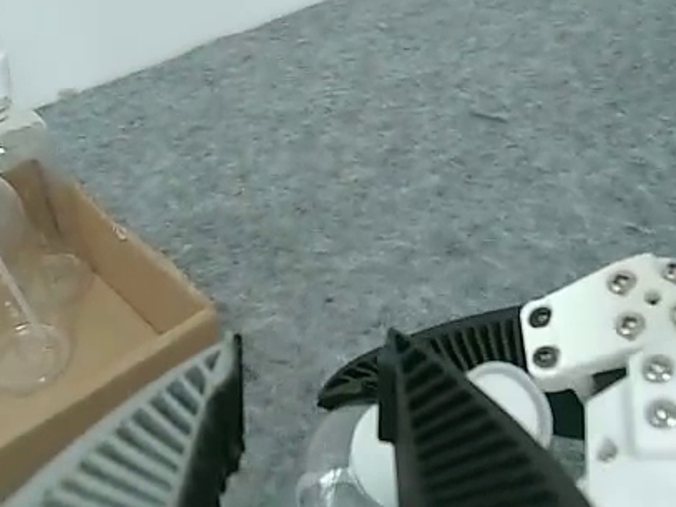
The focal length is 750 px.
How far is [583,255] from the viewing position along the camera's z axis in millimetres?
386

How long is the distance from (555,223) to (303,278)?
0.461ft

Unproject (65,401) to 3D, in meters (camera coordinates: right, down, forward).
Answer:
(-0.092, 0.050, 0.255)

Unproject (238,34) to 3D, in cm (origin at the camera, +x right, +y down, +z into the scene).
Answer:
(-8.0, -17.6, 59.5)

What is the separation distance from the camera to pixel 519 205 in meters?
0.419

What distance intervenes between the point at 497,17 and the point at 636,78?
0.436ft

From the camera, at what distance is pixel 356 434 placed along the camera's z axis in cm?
19.9

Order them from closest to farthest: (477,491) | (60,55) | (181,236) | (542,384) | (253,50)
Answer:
(477,491) → (542,384) → (181,236) → (60,55) → (253,50)

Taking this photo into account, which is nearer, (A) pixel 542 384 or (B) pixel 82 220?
(A) pixel 542 384

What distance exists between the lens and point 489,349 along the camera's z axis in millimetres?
185

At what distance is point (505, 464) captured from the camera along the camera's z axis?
0.316 ft

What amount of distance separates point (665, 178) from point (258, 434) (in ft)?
0.917

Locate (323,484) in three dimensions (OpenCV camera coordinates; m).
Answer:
(-0.004, 0.059, 0.195)

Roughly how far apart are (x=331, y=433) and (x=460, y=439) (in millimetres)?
105

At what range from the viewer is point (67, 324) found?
1.174 feet

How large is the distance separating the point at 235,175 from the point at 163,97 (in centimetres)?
11.7

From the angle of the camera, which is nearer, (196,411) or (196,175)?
(196,411)

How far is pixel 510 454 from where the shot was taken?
98 millimetres

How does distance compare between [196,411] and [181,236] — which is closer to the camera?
[196,411]

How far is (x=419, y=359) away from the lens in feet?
0.398

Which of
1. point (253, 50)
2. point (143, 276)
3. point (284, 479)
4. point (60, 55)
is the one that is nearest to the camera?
point (284, 479)

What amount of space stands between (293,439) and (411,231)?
0.142 m

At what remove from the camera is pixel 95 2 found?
0.510 m
